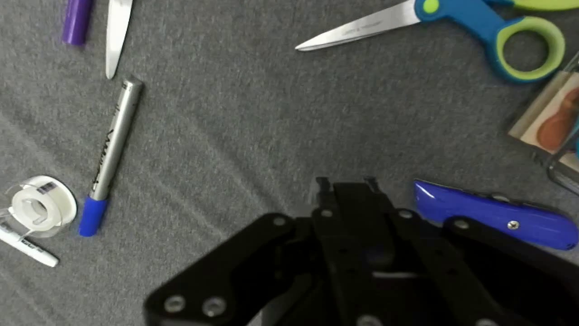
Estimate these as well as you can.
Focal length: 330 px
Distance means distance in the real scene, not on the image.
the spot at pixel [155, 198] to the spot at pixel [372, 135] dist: 0.209 metres.
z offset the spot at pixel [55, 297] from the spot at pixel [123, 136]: 0.094 metres.
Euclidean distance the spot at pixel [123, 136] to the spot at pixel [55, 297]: 0.236 metres.
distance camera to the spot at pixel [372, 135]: 0.270 metres.
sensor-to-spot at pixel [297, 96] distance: 0.266 metres.
